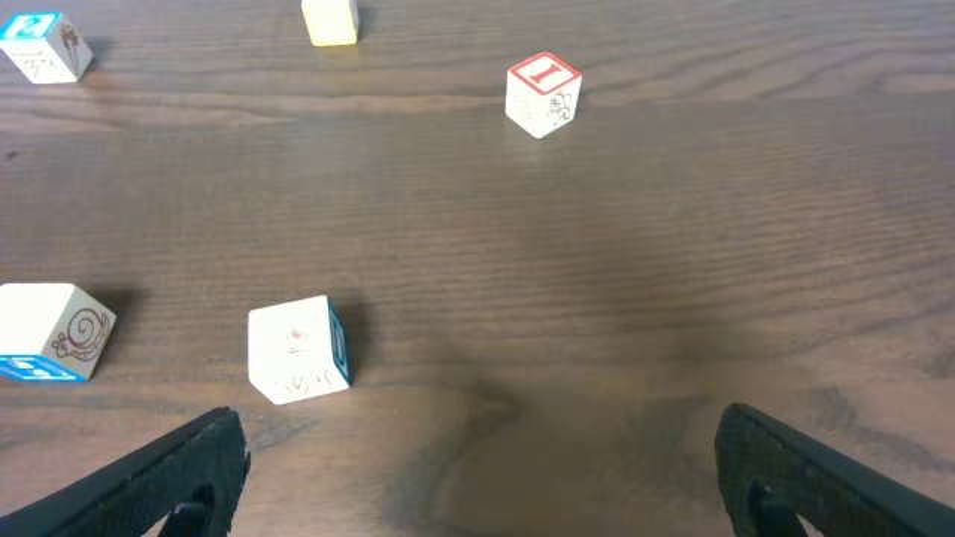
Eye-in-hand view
The block at (57, 322): left or right of the hand?
left
After a 6 cm push forward along its pointing axis, is the end effector still shy of the block at (57, 322)? (Y/N)
Y
